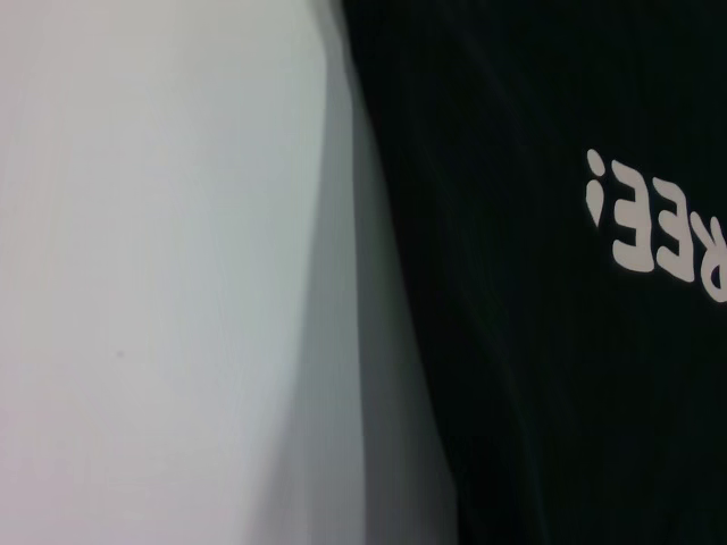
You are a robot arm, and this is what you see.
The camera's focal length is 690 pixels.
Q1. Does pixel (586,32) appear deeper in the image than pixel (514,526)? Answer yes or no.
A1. Yes.

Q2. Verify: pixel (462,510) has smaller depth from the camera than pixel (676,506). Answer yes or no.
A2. Yes.

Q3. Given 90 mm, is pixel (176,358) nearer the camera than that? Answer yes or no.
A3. No.

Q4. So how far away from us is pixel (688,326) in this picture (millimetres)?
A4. 335 mm.

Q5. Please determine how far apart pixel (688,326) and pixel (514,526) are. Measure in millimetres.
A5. 171 mm.

